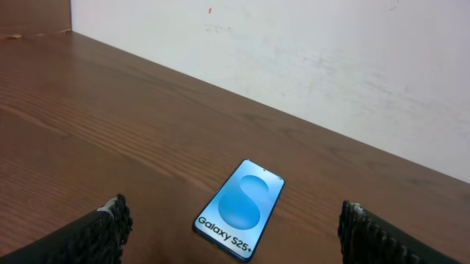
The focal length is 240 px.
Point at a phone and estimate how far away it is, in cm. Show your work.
Pixel: (230, 222)
Edges: (217, 192), (267, 223)
Size in the image = sqrt((267 - 217)^2 + (223 - 192)^2) = 59 px
Actual size ≈ 7.4 cm
Distance from the camera = focal length * actual size / size in the image = 240 * 7.4 / 59 = 30.1 cm
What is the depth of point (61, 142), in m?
0.310
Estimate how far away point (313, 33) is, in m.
0.519
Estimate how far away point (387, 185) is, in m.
0.476
